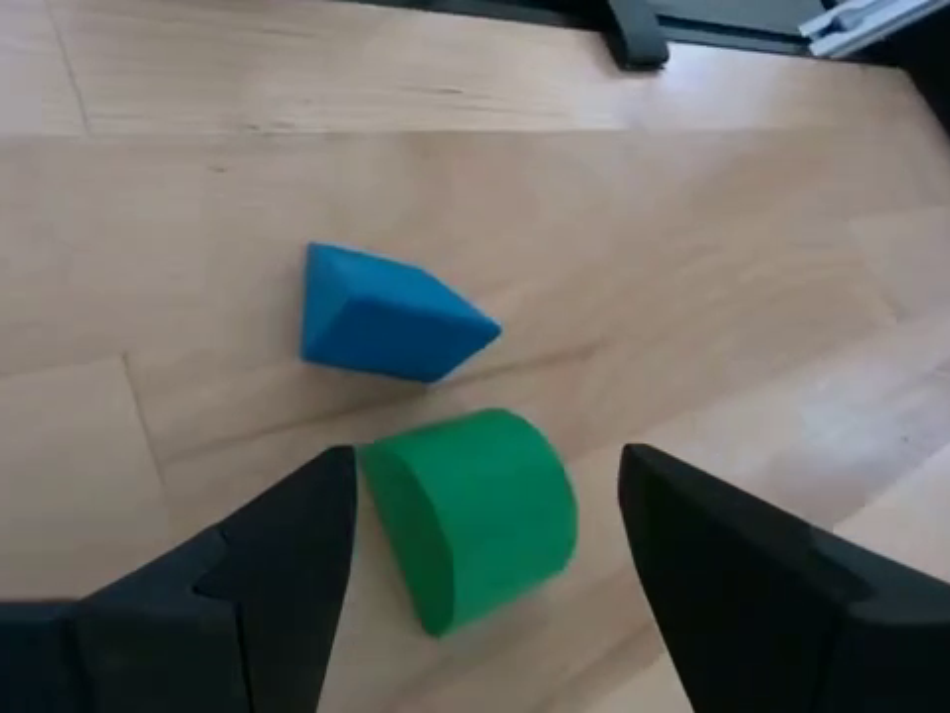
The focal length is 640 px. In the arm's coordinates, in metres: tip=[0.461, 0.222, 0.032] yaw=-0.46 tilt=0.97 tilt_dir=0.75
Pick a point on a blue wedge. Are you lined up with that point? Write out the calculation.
Blue wedge: pixel (384, 319)
Spot straight below the gripper: (475, 474)
Offset right in the picture: about -0.020 m
Offset up in the picture: about 0.025 m
Picture right, in the arm's axes = (cos(yaw), sin(yaw)) = (cos(-0.46), sin(-0.46)) = (0.896, -0.444)
Picture up, in the arm's axes = (-sin(yaw), cos(yaw)) = (0.444, 0.896)
Move = offset right * picture right + offset up * picture up = -0.020 * (0.896, -0.444) + 0.025 * (0.444, 0.896) = (-0.007, 0.031) m
Target = tip + move = (0.461, 0.222) + (-0.007, 0.031) = (0.454, 0.253) m
Length of the move = sqrt((-0.007)^2 + 0.031^2) = 0.032 m
Lined up (within 0.02 m)? 0.032 >= 0.02, so no
